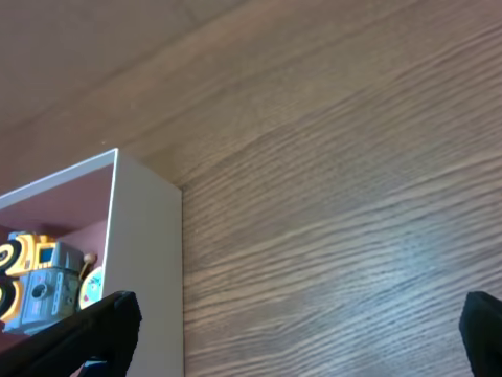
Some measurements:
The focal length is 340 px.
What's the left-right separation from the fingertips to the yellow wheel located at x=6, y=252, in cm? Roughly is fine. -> Probably 29 cm left.
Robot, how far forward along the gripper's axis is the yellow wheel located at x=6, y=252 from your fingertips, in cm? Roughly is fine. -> I'd say 20 cm.
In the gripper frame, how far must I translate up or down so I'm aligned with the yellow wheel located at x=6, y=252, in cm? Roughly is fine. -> It's 13 cm down in the gripper's frame.
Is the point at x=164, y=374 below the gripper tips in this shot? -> Yes.
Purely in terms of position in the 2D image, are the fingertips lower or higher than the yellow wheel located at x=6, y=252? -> The fingertips are lower in the 2D image.
